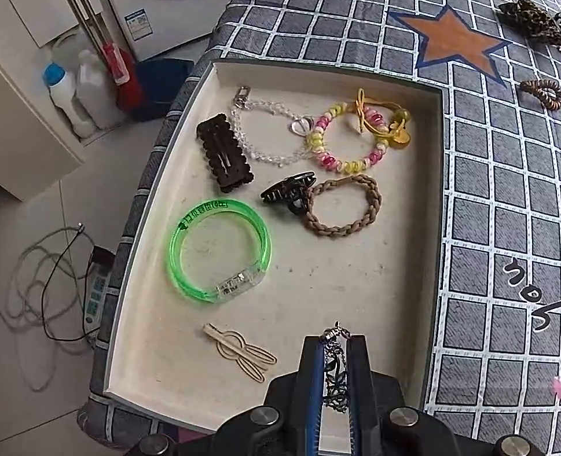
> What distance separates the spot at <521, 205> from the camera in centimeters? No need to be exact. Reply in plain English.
27 centimeters.
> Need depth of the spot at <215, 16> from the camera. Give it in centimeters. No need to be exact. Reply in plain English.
Depth: 105 centimeters.
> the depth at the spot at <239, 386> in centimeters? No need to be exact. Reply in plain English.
About 23 centimeters from the camera.
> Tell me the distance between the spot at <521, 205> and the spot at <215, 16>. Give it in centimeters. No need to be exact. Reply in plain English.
They're about 114 centimeters apart.
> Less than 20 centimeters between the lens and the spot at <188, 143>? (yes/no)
no
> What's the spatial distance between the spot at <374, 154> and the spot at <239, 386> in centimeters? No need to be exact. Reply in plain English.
About 21 centimeters apart.
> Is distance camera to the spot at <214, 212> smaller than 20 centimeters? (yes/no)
no
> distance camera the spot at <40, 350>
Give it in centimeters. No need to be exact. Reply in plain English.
It's roughly 81 centimeters from the lens.
